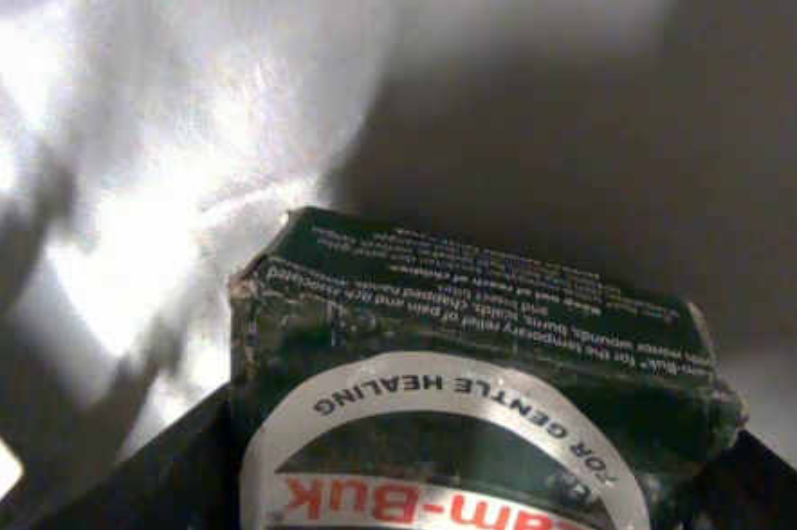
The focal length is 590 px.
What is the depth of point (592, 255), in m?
0.099
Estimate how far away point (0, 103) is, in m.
0.095
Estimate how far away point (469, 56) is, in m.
0.088
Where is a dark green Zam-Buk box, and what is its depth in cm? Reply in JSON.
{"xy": [482, 392], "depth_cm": 6.6}
